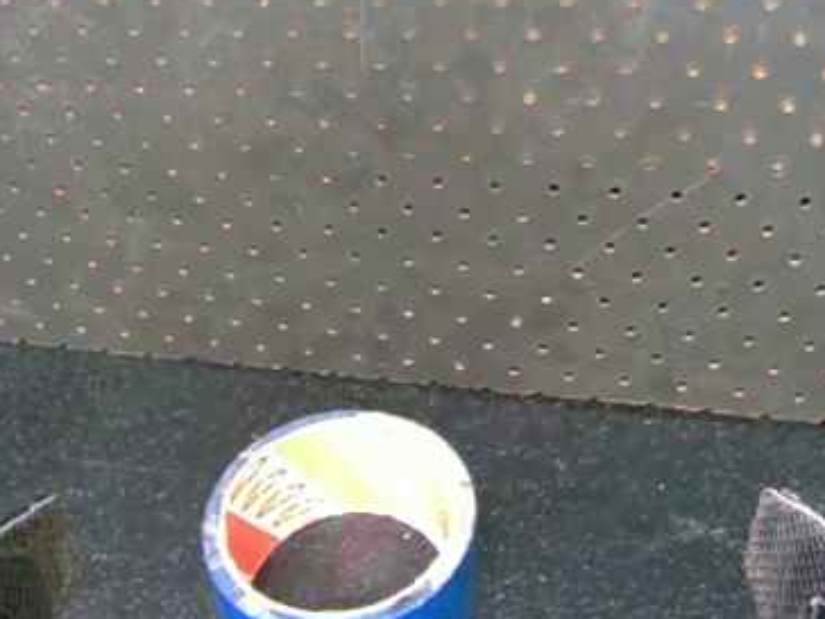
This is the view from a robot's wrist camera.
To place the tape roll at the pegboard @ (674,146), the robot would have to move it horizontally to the right in the image.
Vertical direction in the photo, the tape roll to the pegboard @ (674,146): up.
